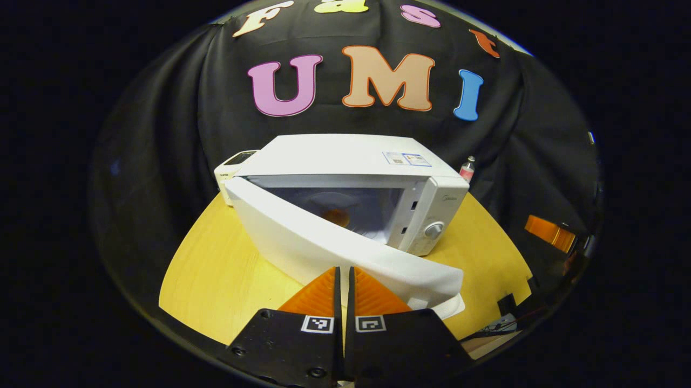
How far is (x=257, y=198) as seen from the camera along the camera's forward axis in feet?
0.673

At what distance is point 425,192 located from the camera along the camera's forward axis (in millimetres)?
272

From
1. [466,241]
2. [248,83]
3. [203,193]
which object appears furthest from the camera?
[203,193]

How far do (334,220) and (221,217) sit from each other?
16.12 inches

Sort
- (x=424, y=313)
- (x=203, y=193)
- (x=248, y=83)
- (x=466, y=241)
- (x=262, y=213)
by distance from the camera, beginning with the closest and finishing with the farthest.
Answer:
1. (x=424, y=313)
2. (x=262, y=213)
3. (x=466, y=241)
4. (x=248, y=83)
5. (x=203, y=193)

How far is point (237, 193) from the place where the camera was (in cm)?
21.5

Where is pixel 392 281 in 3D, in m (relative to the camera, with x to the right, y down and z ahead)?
(0.042, 0.084, 0.133)

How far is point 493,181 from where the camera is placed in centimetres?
70.9

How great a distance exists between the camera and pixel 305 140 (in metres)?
0.387

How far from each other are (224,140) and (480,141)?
3.923 ft

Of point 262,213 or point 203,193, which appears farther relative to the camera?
point 203,193

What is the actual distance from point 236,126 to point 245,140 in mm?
96

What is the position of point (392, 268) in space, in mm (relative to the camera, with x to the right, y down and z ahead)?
(41, 70, 134)

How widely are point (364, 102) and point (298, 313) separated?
662 mm

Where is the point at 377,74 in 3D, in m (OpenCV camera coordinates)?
(0.112, -0.491, 0.452)

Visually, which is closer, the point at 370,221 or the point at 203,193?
the point at 370,221

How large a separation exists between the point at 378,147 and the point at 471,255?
1.333 ft

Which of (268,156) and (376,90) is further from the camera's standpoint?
(376,90)

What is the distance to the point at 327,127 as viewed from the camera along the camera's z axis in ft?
2.033

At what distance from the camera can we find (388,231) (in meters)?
0.373

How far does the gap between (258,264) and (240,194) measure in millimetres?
248

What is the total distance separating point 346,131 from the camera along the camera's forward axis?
627 millimetres

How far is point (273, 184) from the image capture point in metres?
0.258
